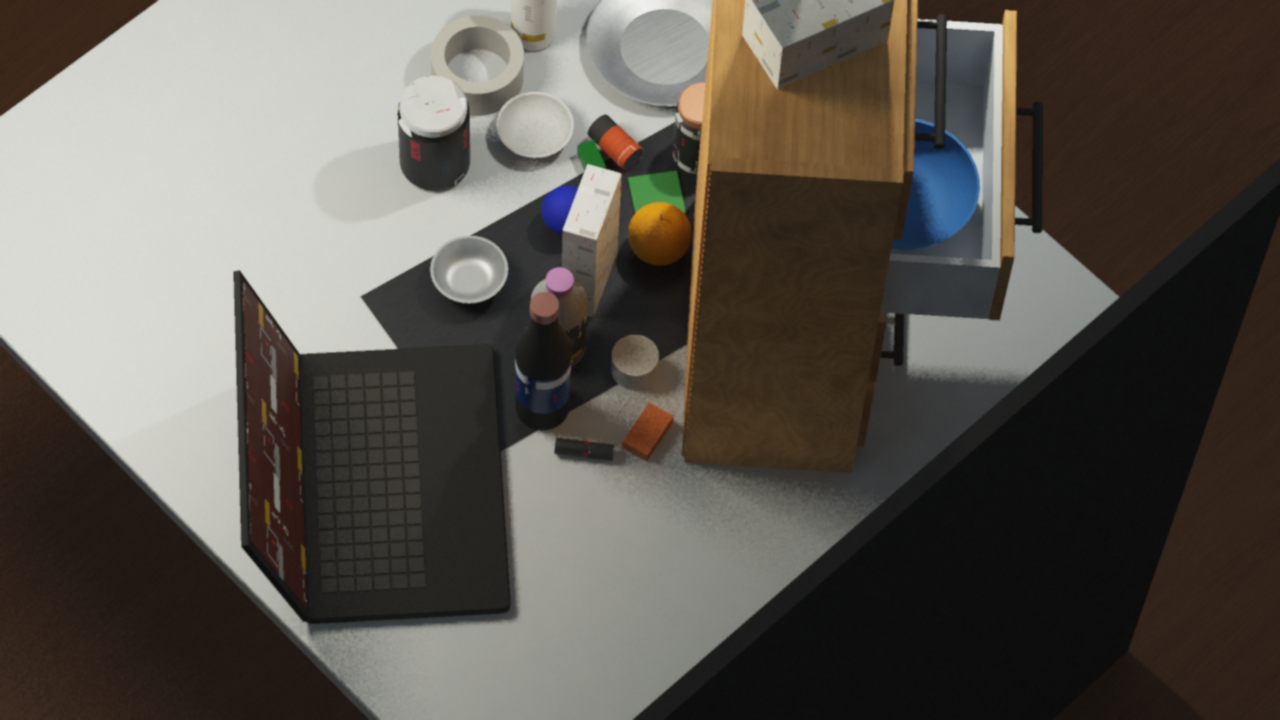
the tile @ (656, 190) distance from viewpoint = 14.4 feet.
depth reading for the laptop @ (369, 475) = 13.7 feet.
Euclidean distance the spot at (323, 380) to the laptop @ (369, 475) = 0.4 feet.
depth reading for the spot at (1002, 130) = 12.9 feet.
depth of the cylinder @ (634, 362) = 13.9 feet.
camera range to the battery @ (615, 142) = 14.3 feet.
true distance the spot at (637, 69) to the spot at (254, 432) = 2.4 feet.
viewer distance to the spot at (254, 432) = 13.2 feet.
